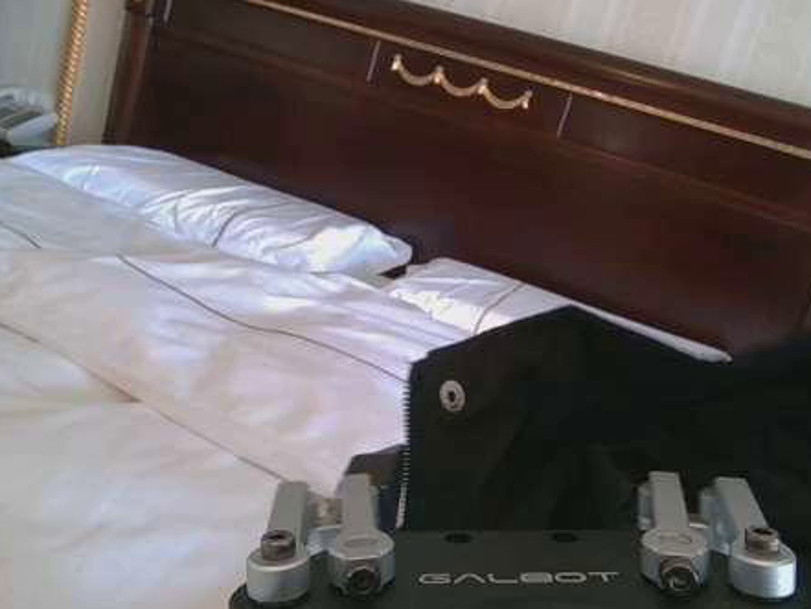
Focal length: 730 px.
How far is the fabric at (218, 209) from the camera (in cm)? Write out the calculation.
Real size ≈ 81.0 cm
Edges: (42, 149), (390, 269)
Apparent size = sqrt((390 - 42)^2 + (269 - 149)^2) = 368 px
Depth = focal length * real size / apparent size = 730 * 81.0 / 368 = 160.7 cm
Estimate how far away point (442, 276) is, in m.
1.421
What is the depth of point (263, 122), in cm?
185.6
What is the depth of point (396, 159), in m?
1.759
